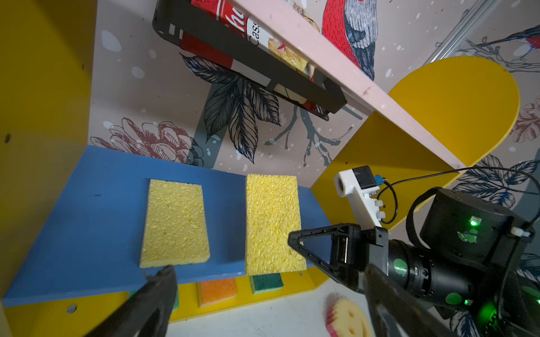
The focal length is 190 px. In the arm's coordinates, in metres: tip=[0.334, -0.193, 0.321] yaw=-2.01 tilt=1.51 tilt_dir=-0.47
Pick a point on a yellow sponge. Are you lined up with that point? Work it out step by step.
Yellow sponge: pixel (175, 242)
Where the gripper would land if it went straight down: below the image
Offset right in the image ≈ -0.048 m
Offset up in the image ≈ 0.104 m
Image right, in the arm's axes = (cos(yaw), sin(yaw)) = (cos(-2.01), sin(-2.01)) = (-0.425, -0.905)
Image up, in the arm's axes = (-sin(yaw), cos(yaw)) = (0.905, -0.425)
Move = offset right × image right + offset up × image up = -0.048 × (-0.425, -0.905) + 0.104 × (0.905, -0.425) = (0.115, -0.001) m
Goal = tip + move = (0.334, -0.193) + (0.115, -0.001) = (0.449, -0.194) m
Length of the move = √(0.115² + (-0.001)²) = 0.115 m
Lined up (within 0.02 m)? 0.115 ≥ 0.02, so no
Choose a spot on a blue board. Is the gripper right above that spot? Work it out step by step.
Blue board: pixel (81, 261)
Where the gripper would land if it went straight down: below the image
Offset right in the image ≈ -0.121 m
Offset up in the image ≈ 0.066 m
Image right, in the arm's axes = (cos(yaw), sin(yaw)) = (cos(-2.01), sin(-2.01)) = (-0.425, -0.905)
Image up, in the arm's axes = (-sin(yaw), cos(yaw)) = (0.905, -0.425)
Move = offset right × image right + offset up × image up = -0.121 × (-0.425, -0.905) + 0.066 × (0.905, -0.425) = (0.111, 0.081) m
Goal = tip + move = (0.334, -0.193) + (0.111, 0.081) = (0.445, -0.112) m
Length of the move = √(0.111² + 0.081²) = 0.137 m
Lined up (within 0.02 m)? 0.137 ≥ 0.02, so no
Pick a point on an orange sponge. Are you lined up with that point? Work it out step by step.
Orange sponge: pixel (214, 291)
Where the gripper would land if it went straight down: below the image
Offset right in the image ≈ 0.047 m
Offset up in the image ≈ 0.130 m
Image right, in the arm's axes = (cos(yaw), sin(yaw)) = (cos(-2.01), sin(-2.01)) = (-0.425, -0.905)
Image up, in the arm's axes = (-sin(yaw), cos(yaw)) = (0.905, -0.425)
Move = offset right × image right + offset up × image up = 0.047 × (-0.425, -0.905) + 0.130 × (0.905, -0.425) = (0.098, -0.098) m
Goal = tip + move = (0.334, -0.193) + (0.098, -0.098) = (0.432, -0.291) m
Length of the move = √(0.098² + (-0.098)²) = 0.139 m
Lined up (within 0.02 m)? 0.139 ≥ 0.02, so no
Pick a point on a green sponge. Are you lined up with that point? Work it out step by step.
Green sponge: pixel (265, 283)
Where the gripper would land if it went straight down: below the image
Offset right in the image ≈ 0.150 m
Offset up in the image ≈ 0.171 m
Image right, in the arm's axes = (cos(yaw), sin(yaw)) = (cos(-2.01), sin(-2.01)) = (-0.425, -0.905)
Image up, in the arm's axes = (-sin(yaw), cos(yaw)) = (0.905, -0.425)
Move = offset right × image right + offset up × image up = 0.150 × (-0.425, -0.905) + 0.171 × (0.905, -0.425) = (0.091, -0.208) m
Goal = tip + move = (0.334, -0.193) + (0.091, -0.208) = (0.425, -0.401) m
Length of the move = √(0.091² + (-0.208)²) = 0.227 m
Lined up (within 0.02 m)? 0.227 ≥ 0.02, so no
